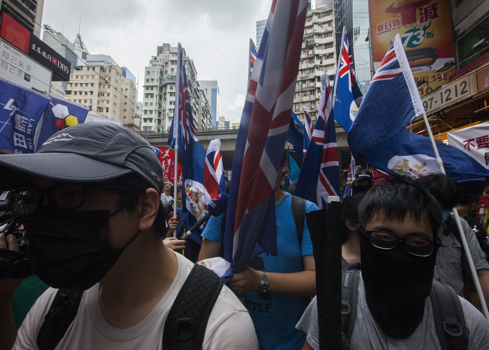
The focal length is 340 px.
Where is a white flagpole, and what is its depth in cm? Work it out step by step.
Position in the image: (177, 135)
Endpoints: (174, 236), (179, 42)
Apparent size = √((179 - 174)² + (236 - 42)²) = 194 px
True size ≈ 127.3 cm
Depth = focal length · true size / apparent size = 340 · 127.3 / 194 = 223.1 cm
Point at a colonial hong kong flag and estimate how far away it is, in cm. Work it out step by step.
Position in the image: (188, 149)
Endpoints: (178, 42), (199, 242)
Apparent size = √((199 - 178)² + (242 - 42)²) = 201 px
True size ≈ 132.7 cm
Depth = focal length · true size / apparent size = 340 · 132.7 / 201 = 224.5 cm
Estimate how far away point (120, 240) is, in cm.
85.2
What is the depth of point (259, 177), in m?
0.984
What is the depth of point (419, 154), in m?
1.565
